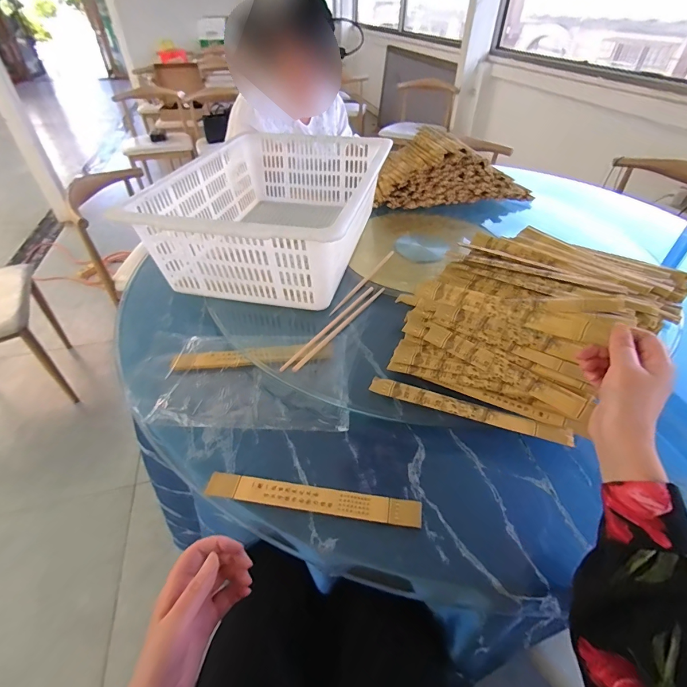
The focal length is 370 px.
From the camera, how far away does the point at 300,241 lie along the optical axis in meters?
0.55

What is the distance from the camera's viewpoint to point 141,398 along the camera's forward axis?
1.795ft

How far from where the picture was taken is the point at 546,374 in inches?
18.32

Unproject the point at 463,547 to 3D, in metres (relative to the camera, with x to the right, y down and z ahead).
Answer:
(0.132, 0.224, 0.406)

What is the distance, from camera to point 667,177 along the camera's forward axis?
49.57 inches

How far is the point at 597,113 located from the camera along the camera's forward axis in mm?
1519

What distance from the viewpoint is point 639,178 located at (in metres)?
1.30

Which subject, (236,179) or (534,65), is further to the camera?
(534,65)

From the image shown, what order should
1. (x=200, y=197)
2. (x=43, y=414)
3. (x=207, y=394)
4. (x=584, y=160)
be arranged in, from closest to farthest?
1. (x=207, y=394)
2. (x=200, y=197)
3. (x=43, y=414)
4. (x=584, y=160)

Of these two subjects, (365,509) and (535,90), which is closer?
(365,509)

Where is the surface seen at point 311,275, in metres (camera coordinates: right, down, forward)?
(-0.050, -0.108, 0.588)

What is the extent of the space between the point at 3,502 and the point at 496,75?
2.72 meters

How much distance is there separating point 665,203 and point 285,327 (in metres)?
1.48

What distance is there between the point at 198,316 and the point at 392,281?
377mm

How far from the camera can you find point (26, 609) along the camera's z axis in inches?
38.09

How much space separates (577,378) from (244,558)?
42.9 cm

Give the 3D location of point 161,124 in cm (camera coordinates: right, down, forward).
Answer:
(-109.3, -131.6, 222.4)

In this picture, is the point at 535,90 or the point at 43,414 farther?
the point at 535,90

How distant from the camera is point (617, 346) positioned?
1.192 feet

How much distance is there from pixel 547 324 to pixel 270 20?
3.228ft

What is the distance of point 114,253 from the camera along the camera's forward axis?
84.27 inches

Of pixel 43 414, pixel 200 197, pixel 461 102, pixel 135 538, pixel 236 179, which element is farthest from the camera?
pixel 461 102

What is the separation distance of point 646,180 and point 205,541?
1.69m
